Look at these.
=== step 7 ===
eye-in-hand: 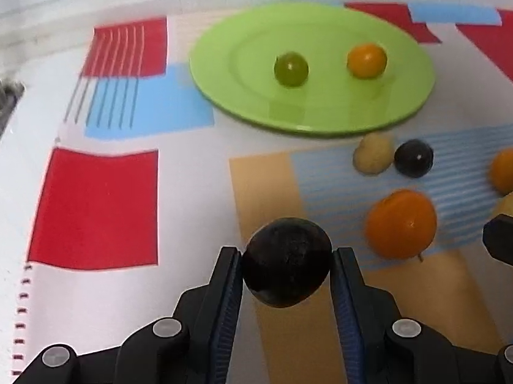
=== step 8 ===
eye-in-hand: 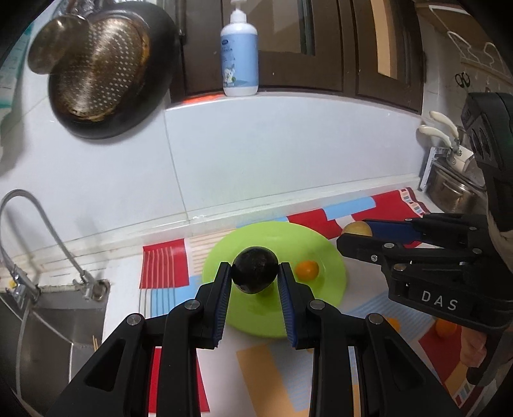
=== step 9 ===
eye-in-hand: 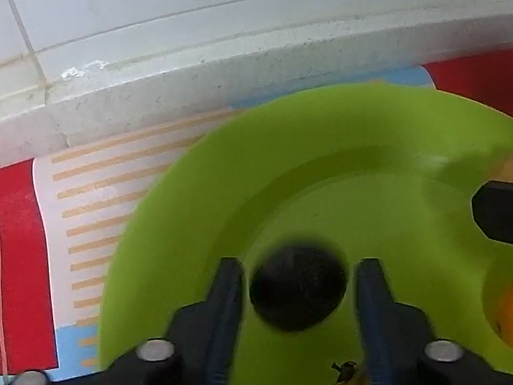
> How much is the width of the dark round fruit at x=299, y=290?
It's about 2.7 centimeters across.
